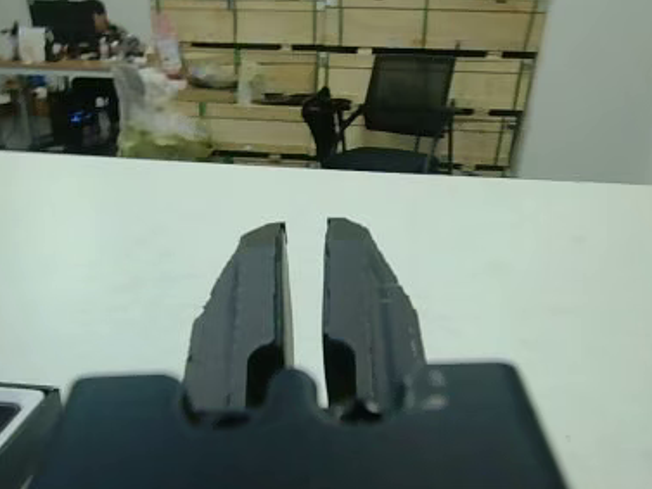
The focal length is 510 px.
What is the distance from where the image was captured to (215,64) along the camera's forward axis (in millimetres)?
3045

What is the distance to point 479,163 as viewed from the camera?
2746 mm

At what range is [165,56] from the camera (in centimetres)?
306.9

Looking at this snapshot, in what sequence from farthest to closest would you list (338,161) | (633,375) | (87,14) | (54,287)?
(87,14) > (338,161) > (54,287) > (633,375)

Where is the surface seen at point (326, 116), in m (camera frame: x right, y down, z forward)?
(-0.001, -0.596, 2.407)

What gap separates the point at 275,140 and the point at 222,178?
230.7 cm

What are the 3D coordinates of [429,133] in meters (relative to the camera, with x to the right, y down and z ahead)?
(0.483, -0.516, 2.425)

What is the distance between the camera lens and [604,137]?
98.84 inches

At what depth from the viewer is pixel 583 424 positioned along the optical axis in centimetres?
23.8

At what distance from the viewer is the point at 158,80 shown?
2709 mm

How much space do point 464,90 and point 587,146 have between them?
64.7 cm

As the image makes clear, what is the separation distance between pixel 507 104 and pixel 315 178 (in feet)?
7.455

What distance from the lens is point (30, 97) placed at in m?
4.852

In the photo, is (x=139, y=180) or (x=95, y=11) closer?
(x=139, y=180)

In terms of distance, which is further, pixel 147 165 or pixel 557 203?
pixel 147 165

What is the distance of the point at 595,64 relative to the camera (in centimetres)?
242.3

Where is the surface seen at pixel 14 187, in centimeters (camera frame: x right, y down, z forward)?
(-35.3, -6.5, 57.1)

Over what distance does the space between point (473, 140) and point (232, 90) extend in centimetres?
141.7

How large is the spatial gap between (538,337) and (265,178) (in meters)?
0.419

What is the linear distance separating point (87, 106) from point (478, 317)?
4889mm

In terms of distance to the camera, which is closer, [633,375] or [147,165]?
[633,375]

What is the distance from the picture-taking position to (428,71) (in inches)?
95.06

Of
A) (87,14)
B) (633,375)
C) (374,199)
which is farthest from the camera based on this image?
(87,14)
